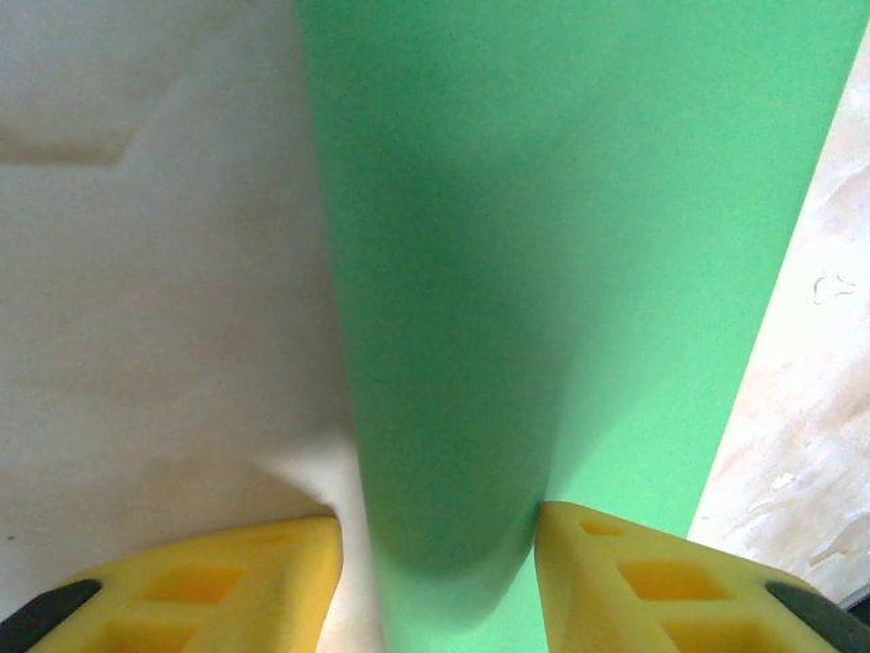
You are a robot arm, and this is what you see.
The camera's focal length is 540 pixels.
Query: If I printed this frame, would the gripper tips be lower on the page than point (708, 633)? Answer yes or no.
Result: no
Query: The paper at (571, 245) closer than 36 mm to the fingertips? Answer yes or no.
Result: no
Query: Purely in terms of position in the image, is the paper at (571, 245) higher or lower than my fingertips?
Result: higher
